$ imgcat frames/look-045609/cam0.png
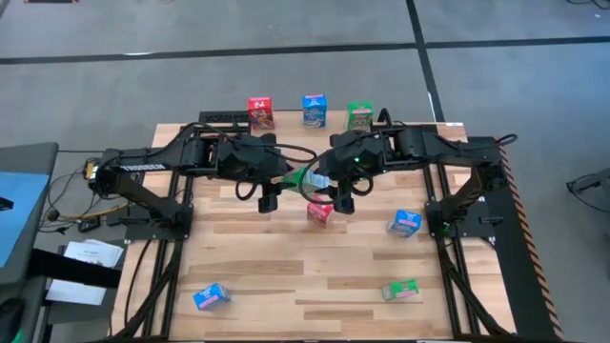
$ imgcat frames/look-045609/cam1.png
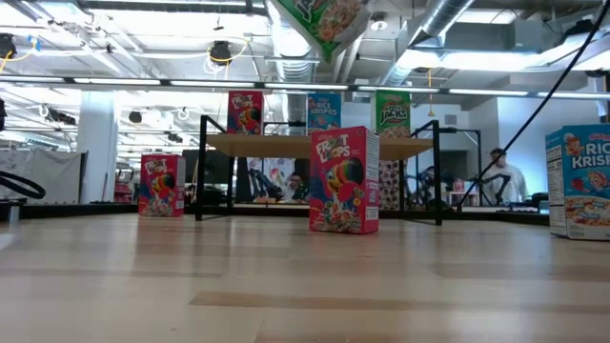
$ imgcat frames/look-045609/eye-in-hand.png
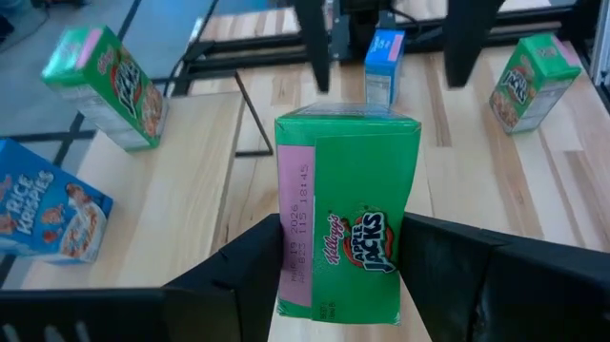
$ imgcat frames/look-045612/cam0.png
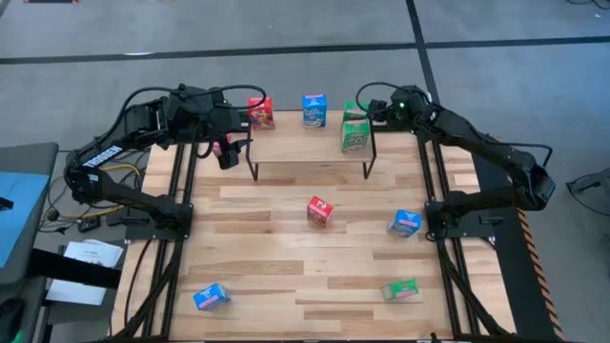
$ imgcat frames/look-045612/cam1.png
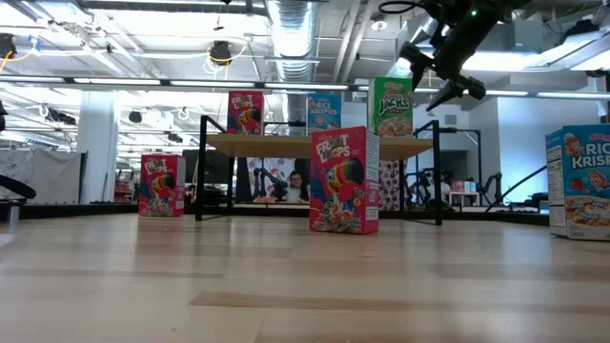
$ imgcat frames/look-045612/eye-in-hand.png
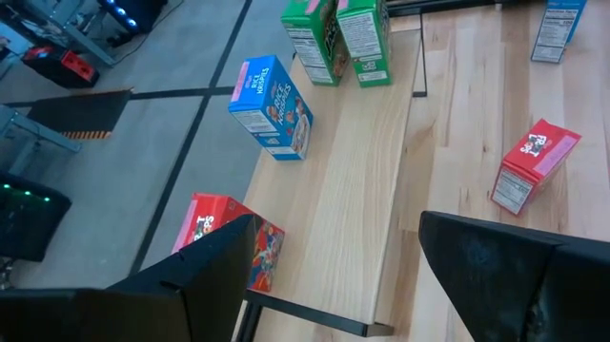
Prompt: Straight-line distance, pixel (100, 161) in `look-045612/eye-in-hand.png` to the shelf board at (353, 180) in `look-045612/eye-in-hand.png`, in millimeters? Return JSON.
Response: {"value_mm": 2542}

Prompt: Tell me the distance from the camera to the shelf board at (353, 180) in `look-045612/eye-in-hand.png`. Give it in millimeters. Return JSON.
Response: {"value_mm": 376}

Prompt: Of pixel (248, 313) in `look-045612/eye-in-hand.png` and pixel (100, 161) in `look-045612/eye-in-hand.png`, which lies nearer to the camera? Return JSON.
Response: {"value": "pixel (248, 313) in `look-045612/eye-in-hand.png`"}

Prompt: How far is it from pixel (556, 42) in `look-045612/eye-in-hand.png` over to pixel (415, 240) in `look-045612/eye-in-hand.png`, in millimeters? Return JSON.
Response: {"value_mm": 375}

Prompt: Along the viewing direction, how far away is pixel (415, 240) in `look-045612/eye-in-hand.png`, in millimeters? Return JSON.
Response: {"value_mm": 461}

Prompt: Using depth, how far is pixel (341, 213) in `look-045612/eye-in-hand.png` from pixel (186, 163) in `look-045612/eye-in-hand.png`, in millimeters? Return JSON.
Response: {"value_mm": 1820}

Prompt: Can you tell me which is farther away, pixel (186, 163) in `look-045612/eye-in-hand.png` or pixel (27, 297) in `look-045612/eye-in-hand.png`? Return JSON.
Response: {"value": "pixel (186, 163) in `look-045612/eye-in-hand.png`"}

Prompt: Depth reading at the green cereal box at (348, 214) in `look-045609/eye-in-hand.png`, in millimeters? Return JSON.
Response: {"value_mm": 94}

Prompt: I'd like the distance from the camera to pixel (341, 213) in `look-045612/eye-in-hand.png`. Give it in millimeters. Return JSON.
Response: {"value_mm": 363}

